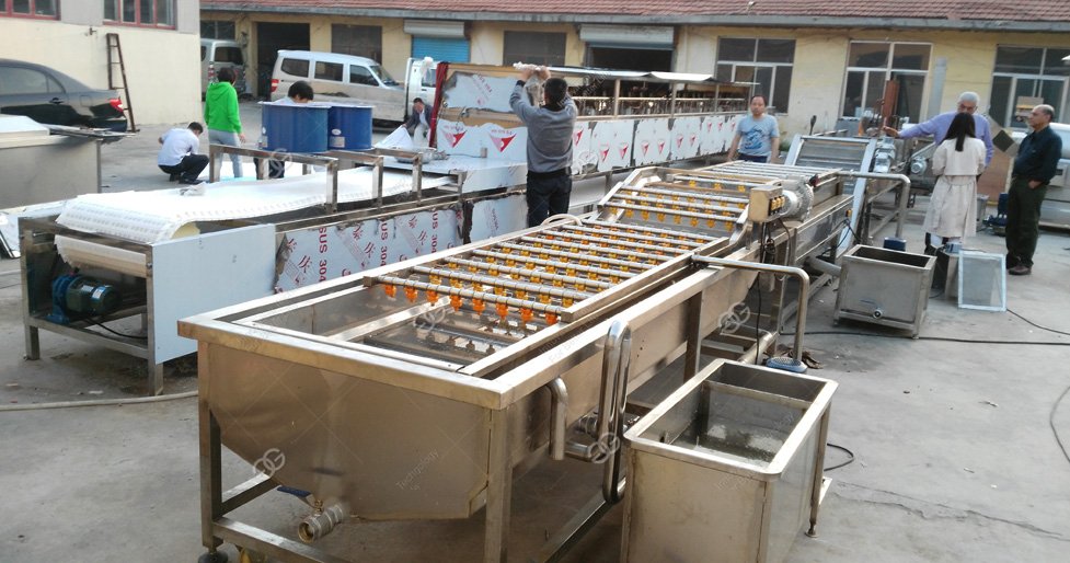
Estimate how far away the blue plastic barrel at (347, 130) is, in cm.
577.3
